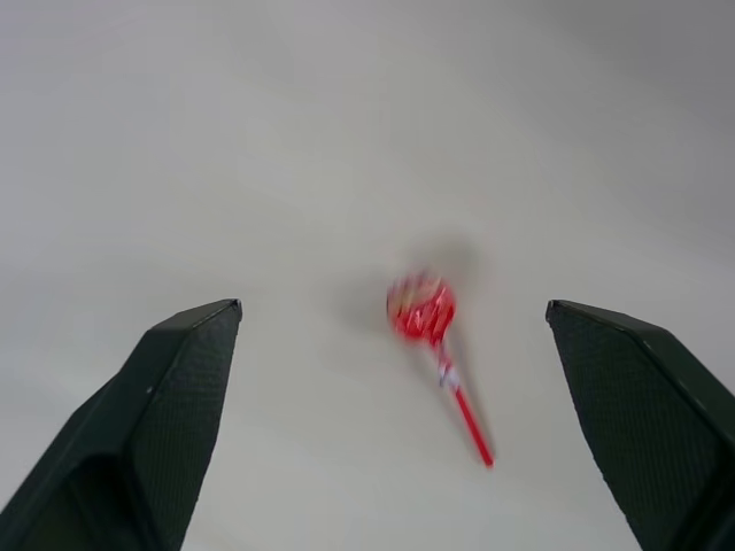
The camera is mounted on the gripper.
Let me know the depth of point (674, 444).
6 cm.
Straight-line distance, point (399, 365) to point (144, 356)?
14 cm.
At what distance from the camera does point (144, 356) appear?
7 cm.
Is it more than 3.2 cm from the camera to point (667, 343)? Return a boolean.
True
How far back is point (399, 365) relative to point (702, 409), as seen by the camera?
14 cm.
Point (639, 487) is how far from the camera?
7 cm.
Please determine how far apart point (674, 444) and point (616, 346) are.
2 cm.
